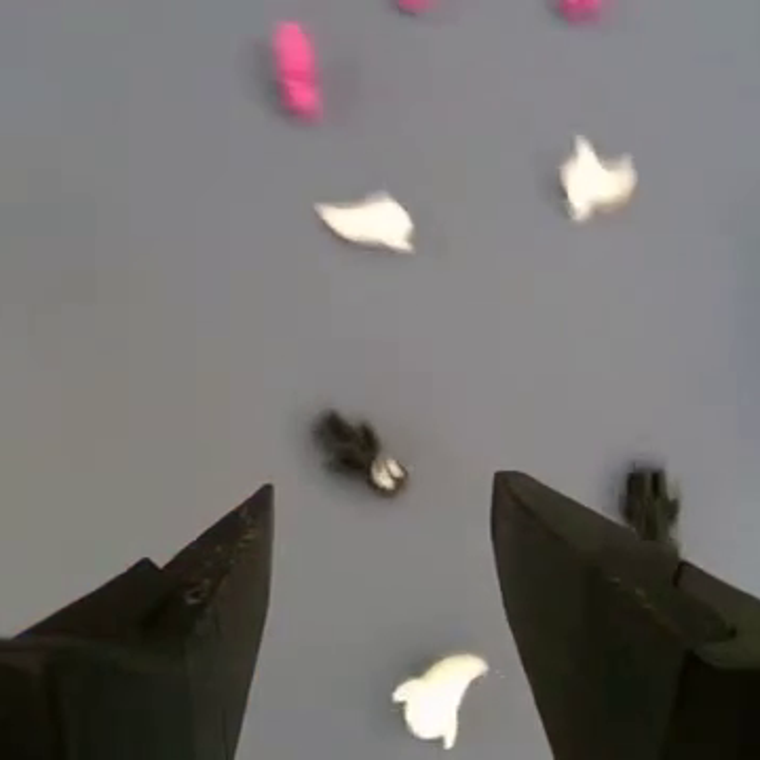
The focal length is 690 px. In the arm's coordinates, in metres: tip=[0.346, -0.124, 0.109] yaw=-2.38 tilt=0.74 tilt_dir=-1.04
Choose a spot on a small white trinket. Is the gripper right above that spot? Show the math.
Small white trinket: pixel (370, 220)
Spot straight below the gripper: (263, 575)
Offset right in the picture ≈ 0.035 m
Offset up in the picture ≈ 0.123 m
Picture right, in the arm's axes = (cos(yaw), sin(yaw)) = (cos(-2.38), sin(-2.38)) = (-0.724, -0.690)
Picture up, in the arm's axes = (-sin(yaw), cos(yaw)) = (0.690, -0.724)
Move = offset right × picture right + offset up × picture up = 0.035 × (-0.724, -0.690) + 0.123 × (0.690, -0.724) = (0.060, -0.113) m
Goal = tip + move = (0.346, -0.124) + (0.060, -0.113) = (0.406, -0.237) m
Length of the move = √(0.060² + (-0.113)²) = 0.128 m
Lined up (within 0.02 m)? 0.128 ≥ 0.02, so no
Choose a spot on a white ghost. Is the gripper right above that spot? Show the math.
White ghost: pixel (600, 180)
Spot straight below the gripper: (263, 575)
Offset right in the picture ≈ 0.129 m
Offset up in the picture ≈ 0.152 m
Picture right, in the arm's axes = (cos(yaw), sin(yaw)) = (cos(-2.38), sin(-2.38)) = (-0.724, -0.690)
Picture up, in the arm's axes = (-sin(yaw), cos(yaw)) = (0.690, -0.724)
Move = offset right × picture right + offset up × picture up = 0.129 × (-0.724, -0.690) + 0.152 × (0.690, -0.724) = (0.011, -0.199) m
Goal = tip + move = (0.346, -0.124) + (0.011, -0.199) = (0.357, -0.323) m
Length of the move = √(0.011² + (-0.199)²) = 0.199 m
Lined up (within 0.02 m)? 0.199 ≥ 0.02, so no
